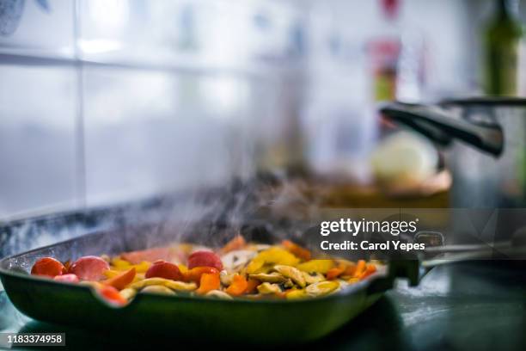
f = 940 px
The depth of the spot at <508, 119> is 84.2 centimeters.
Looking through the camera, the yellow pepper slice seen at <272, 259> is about 70.2 centimeters away.
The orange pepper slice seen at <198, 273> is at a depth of 65.4 centimeters.
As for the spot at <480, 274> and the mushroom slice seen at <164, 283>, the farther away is the spot at <480, 274>.
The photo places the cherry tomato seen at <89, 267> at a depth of 67.4 centimeters.
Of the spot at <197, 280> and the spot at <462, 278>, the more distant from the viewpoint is the spot at <462, 278>.
